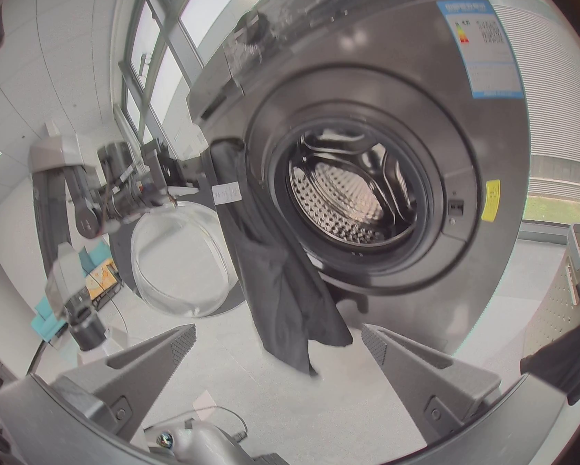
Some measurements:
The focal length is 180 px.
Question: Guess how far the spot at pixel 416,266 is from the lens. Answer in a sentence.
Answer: The depth of the spot at pixel 416,266 is 11.2 inches.

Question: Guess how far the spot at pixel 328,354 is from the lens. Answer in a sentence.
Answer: The depth of the spot at pixel 328,354 is 20.2 inches.

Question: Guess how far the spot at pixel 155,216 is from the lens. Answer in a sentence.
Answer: The depth of the spot at pixel 155,216 is 13.9 inches.

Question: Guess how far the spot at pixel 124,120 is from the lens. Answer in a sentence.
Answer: The depth of the spot at pixel 124,120 is 82.9 inches.

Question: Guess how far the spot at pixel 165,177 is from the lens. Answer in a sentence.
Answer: The depth of the spot at pixel 165,177 is 7.0 inches.

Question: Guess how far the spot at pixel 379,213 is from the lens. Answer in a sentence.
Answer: The depth of the spot at pixel 379,213 is 23.3 inches.

